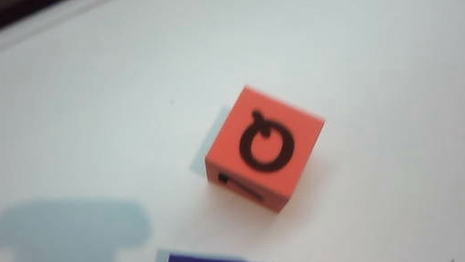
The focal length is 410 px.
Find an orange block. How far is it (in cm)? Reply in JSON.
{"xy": [257, 158], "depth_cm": 22.1}
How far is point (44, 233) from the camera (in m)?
0.251
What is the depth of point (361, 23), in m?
0.313
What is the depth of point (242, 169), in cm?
21.8
